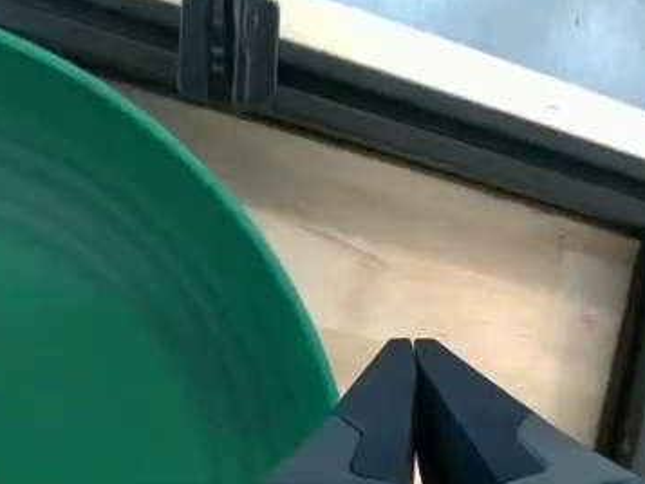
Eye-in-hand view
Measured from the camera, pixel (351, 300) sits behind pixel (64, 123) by 28 mm.
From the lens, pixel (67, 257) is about 172 mm away.
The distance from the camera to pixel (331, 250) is 183 mm.
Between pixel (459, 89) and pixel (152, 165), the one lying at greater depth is pixel (459, 89).
